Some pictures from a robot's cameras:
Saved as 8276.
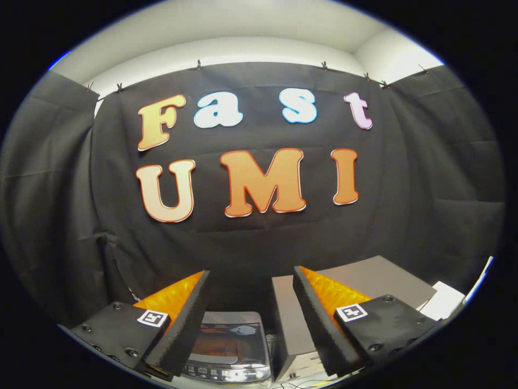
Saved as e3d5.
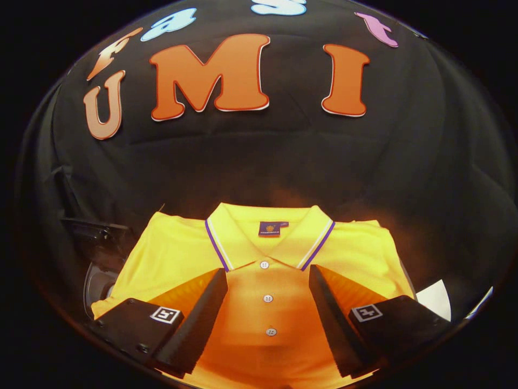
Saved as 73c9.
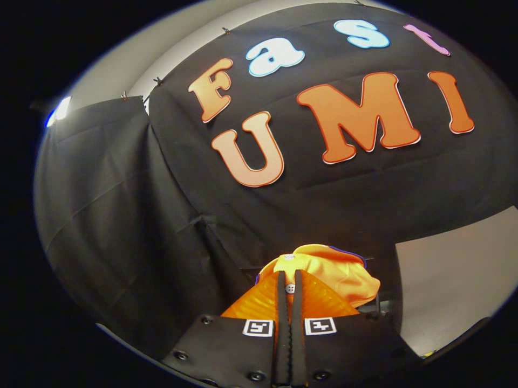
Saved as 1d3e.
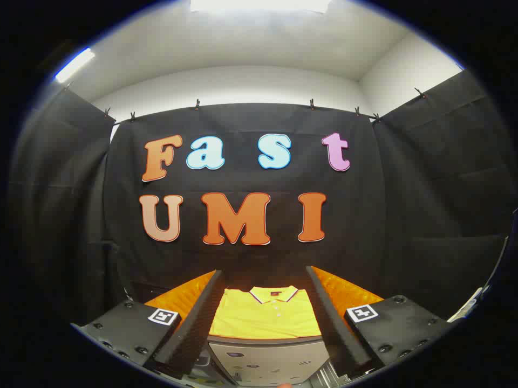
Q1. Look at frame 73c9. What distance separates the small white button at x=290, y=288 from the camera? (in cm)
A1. approximately 10.5cm

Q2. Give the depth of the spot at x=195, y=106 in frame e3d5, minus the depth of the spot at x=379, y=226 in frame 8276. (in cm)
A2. -34.9cm

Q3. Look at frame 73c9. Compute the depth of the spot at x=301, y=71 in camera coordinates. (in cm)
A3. approximately 44.5cm

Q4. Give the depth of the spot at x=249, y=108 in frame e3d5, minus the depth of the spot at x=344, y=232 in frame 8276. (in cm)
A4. -32.8cm

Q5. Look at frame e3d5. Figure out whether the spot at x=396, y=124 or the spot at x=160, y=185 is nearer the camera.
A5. the spot at x=396, y=124

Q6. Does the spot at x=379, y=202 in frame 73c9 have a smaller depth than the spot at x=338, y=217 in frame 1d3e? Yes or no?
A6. yes

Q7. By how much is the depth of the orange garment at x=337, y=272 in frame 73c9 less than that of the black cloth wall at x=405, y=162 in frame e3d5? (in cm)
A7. 38.6cm

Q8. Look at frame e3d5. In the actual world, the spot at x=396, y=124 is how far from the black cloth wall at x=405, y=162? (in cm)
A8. approximately 19.8cm

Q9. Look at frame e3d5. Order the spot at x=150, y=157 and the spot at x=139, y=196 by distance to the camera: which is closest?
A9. the spot at x=150, y=157

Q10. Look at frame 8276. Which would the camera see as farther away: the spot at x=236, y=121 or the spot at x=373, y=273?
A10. the spot at x=236, y=121

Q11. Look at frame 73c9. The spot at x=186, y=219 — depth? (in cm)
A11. approximately 89.0cm

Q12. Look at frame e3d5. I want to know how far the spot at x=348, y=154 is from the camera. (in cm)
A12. approximately 52.7cm

